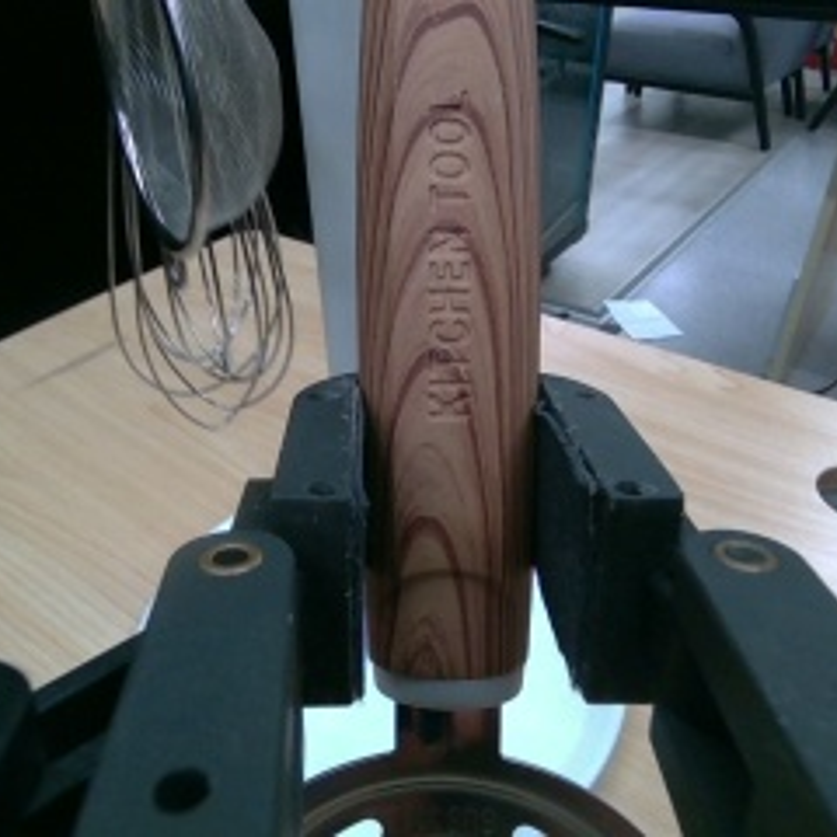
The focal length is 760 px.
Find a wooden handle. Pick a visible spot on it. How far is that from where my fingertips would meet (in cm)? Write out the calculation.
Where the fingertips would meet: pixel (462, 462), depth: about 11.2 cm
Wooden handle: pixel (448, 113), depth: about 9.2 cm
Forward = object depth - fingertip depth = 9.2 - 11.2 = -2.0 cm
Right of the fingertips: about -0.3 cm
Down from the fingertips: about -4.3 cm
Distance = sqrt(forward^2 + right^2 + down^2) = sqrt((-2.0)^2 + (-0.3)^2 + (-4.3)^2) = 4.8 cm
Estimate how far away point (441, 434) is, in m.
0.092
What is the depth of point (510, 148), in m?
0.094
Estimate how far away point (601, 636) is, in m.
0.079
